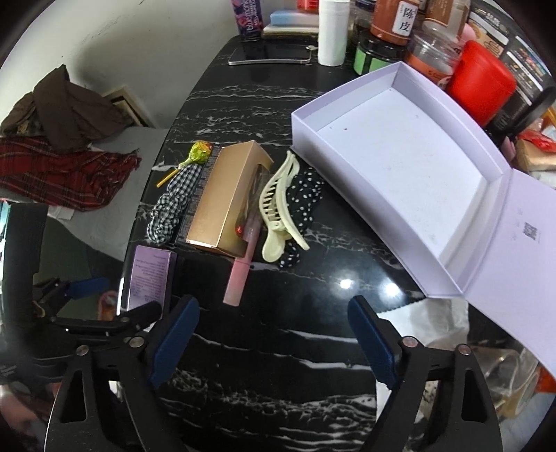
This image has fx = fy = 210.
does the camera sit more than 600 mm from the tablet at (x=271, y=54)
A) Yes B) No
B
I'm wondering how far the pink tube at (x=240, y=274) is from the open white box at (x=399, y=163).
A) 107 mm B) 213 mm C) 27 mm D) 54 mm
B
What depth does the camera see pixel (x=141, y=280) at?
A) 348 mm B) 193 mm C) 629 mm
B
How far apart, point to point, are pixel (x=288, y=419) and pixel (x=364, y=397)?
A) 81 mm B) 151 mm C) 281 mm
A
Does the camera see the open white box at (x=399, y=163) at a greater distance than the gold box at (x=226, y=198)?
A) No B) Yes
B
Tell me the distance from the viewpoint to the pink tube at (x=240, y=274).
A) 360 mm B) 682 mm C) 190 mm D) 1292 mm
C
Give me the range from the camera to the lollipop at (x=199, y=153).
A) 100 mm B) 453 mm C) 213 mm
C
